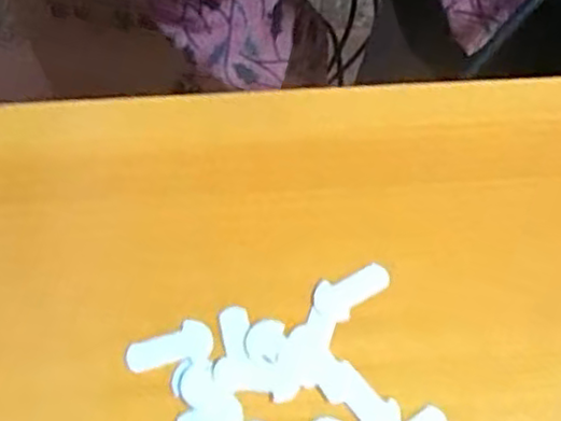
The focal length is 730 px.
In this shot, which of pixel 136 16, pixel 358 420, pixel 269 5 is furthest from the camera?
pixel 136 16

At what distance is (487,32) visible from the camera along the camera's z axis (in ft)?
0.950

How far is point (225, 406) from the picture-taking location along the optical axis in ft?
0.452

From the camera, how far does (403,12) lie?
41.4cm

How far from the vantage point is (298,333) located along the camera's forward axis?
5.71 inches

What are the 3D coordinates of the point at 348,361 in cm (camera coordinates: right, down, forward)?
(1.3, 2.9, 14.2)

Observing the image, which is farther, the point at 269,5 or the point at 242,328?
the point at 269,5

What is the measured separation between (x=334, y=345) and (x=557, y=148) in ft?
0.238

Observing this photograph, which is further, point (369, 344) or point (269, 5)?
point (269, 5)

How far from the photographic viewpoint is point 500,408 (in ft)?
0.456

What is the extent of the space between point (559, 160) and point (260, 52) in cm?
25.5

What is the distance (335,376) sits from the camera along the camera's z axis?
141 mm

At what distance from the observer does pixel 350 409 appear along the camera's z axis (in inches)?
5.42

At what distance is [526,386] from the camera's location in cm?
14.1

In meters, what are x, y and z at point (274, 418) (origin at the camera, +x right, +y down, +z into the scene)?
(-0.001, 0.039, 0.137)

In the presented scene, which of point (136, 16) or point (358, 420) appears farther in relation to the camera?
point (136, 16)

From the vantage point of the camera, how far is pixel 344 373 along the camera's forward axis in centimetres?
14.1

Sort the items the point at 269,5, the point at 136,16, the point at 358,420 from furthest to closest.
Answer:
the point at 136,16 → the point at 269,5 → the point at 358,420

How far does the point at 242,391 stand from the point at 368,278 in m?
0.035

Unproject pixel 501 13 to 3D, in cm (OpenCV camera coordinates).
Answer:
(8.7, -7.8, 28.7)

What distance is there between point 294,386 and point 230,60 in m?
0.280

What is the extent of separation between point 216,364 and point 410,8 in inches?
12.46

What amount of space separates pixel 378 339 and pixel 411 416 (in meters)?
0.016
